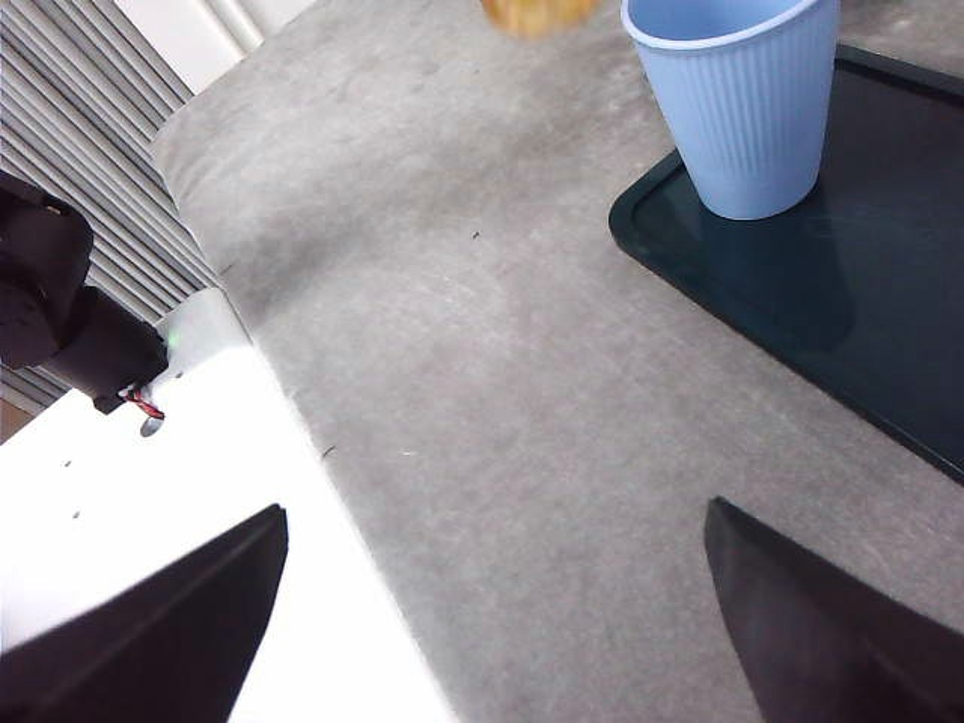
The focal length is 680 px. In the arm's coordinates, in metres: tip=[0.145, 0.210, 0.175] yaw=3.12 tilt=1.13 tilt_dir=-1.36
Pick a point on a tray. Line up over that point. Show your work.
Tray: at (844, 302)
Spot straight below the gripper: (692, 718)
Gap right in the picture: about 0.093 m
Gap up in the picture: about 0.147 m
Picture right, in the arm's axes = (cos(yaw), sin(yaw)) = (cos(3.12), sin(3.12)) = (-1.000, 0.022)
Picture up, in the arm's axes = (-sin(yaw), cos(yaw)) = (-0.022, -1.000)
Move = gap right * picture right + gap up * picture up = 0.093 * (-1.000, 0.022) + 0.147 * (-0.022, -1.000) = (-0.096, -0.145) m
Goal = tip + move = (0.145, 0.210) + (-0.096, -0.145) = (0.049, 0.065) m
Distance to move = sqrt((-0.096)^2 + (-0.145)^2) = 0.174 m
Lined up before moving (within 0.02 m)? 0.174 >= 0.02, so no
